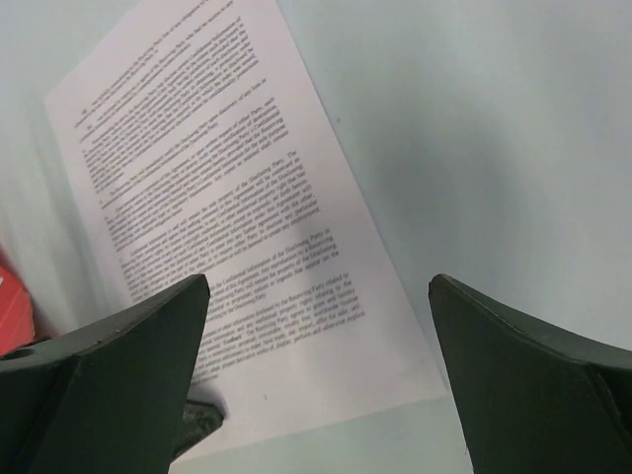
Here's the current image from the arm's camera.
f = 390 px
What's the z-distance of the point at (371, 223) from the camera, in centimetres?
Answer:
Estimated at 21.9 centimetres.
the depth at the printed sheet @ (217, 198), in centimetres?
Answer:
Close to 26.3 centimetres.
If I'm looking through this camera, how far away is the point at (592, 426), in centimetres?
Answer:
I'd estimate 6.2 centimetres.
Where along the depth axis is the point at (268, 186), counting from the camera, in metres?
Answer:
Somewhere near 0.247 metres.
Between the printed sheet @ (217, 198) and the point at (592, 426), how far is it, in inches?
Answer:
9.2 inches
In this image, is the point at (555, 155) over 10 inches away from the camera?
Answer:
no
